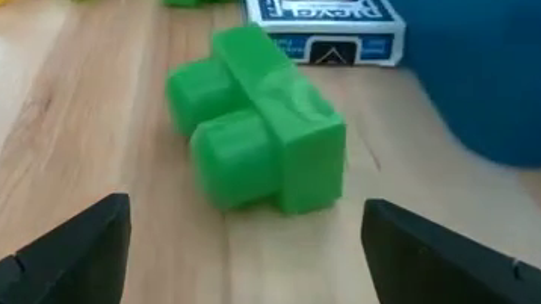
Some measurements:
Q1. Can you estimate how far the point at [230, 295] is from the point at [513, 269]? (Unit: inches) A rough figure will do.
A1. 3 inches

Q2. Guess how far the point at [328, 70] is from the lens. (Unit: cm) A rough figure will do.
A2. 21 centimetres

